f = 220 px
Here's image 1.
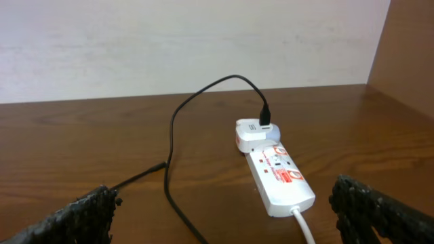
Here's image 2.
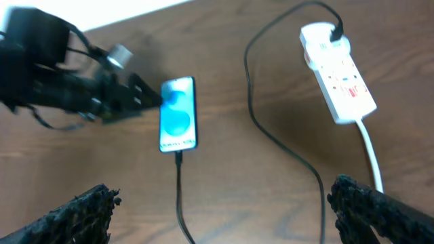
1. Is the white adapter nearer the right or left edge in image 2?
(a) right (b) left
a
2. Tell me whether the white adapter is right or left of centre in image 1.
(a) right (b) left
a
